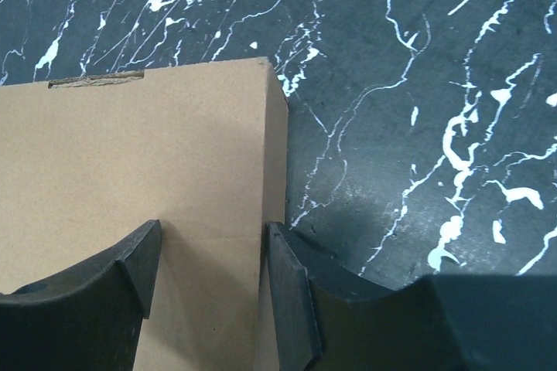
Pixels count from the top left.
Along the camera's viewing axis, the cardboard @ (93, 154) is 16.5 cm out.
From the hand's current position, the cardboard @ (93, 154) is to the left.
